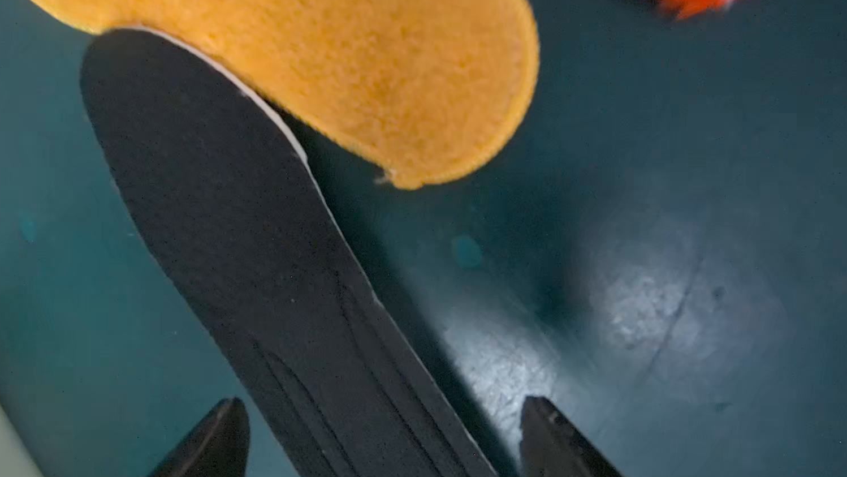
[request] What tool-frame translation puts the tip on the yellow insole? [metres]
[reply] 0.002 m to the left / 0.085 m up / 0.063 m forward
